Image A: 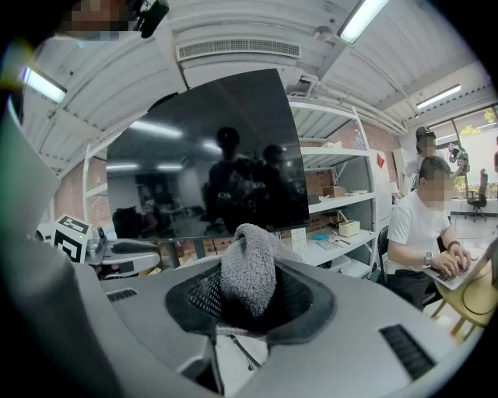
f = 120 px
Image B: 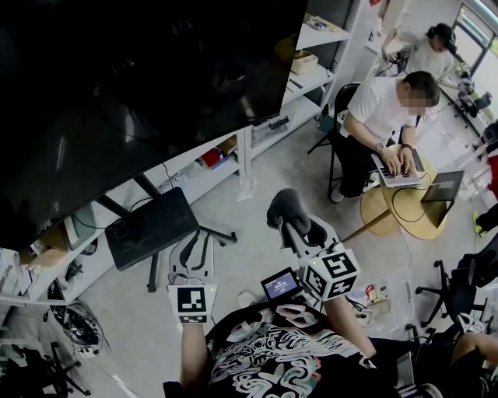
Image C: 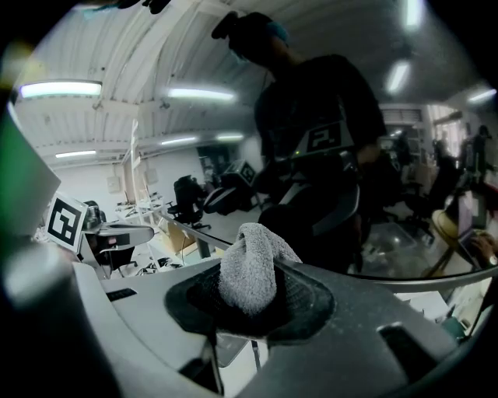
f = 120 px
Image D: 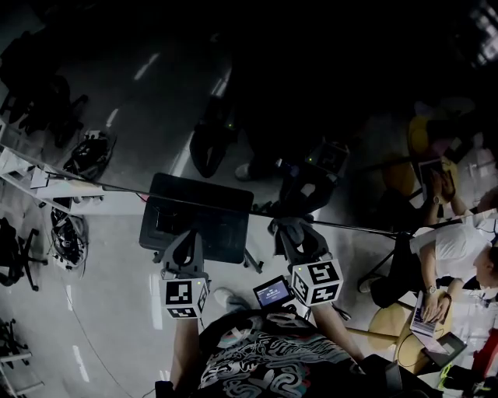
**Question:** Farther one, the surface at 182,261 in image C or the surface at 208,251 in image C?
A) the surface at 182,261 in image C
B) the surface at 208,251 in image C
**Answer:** A)

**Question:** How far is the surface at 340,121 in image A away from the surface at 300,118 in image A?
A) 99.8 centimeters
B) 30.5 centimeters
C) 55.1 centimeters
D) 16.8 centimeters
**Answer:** C)

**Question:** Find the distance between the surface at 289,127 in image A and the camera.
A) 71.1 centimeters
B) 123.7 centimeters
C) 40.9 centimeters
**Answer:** C)

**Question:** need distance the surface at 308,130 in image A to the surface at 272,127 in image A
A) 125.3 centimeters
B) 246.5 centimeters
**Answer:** A)

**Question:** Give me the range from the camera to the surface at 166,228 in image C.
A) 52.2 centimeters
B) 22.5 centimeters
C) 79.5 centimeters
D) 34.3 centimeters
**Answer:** C)

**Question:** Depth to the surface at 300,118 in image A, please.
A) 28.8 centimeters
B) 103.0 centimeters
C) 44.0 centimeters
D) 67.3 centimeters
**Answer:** B)

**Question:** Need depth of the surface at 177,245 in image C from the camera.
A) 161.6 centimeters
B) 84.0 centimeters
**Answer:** B)

